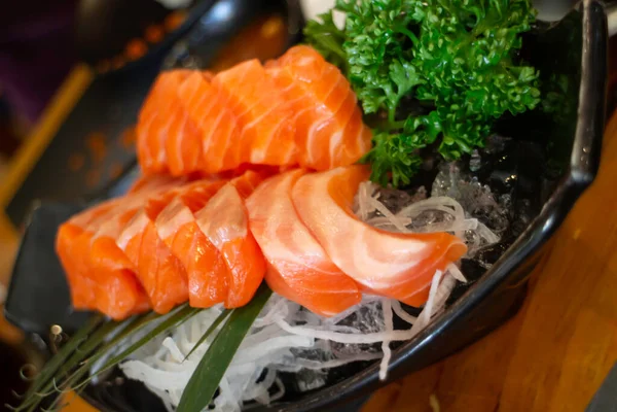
### Please work out how wide the salmon sashimi slice at [368, 242] is. (Unit: m)
0.038m

